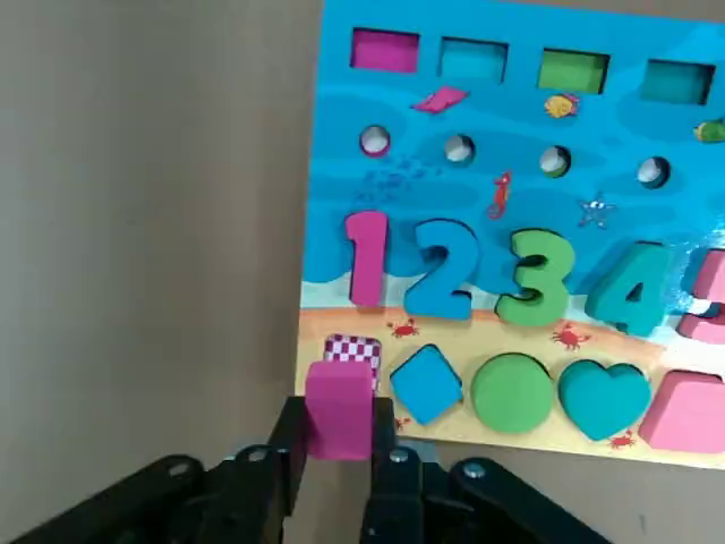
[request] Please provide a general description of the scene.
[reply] A colourful puzzle board with an underwater and beach design lies on a plain grey-brown surface. It holds raised numbers and shapes in pink, blue, green and teal. A black gripper at the bottom of the view holds a magenta piece near an empty checkered recess.
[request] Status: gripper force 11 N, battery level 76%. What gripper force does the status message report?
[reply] The reported gripper force is 11 N.
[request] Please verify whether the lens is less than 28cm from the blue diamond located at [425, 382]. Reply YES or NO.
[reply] YES.
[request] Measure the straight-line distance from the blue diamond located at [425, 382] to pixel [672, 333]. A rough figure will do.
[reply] I get 10cm.
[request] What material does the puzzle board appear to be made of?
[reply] Painted wood, apparently.
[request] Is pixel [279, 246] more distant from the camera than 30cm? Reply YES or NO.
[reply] NO.
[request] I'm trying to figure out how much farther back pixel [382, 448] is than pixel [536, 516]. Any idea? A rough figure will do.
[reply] By about 3cm.
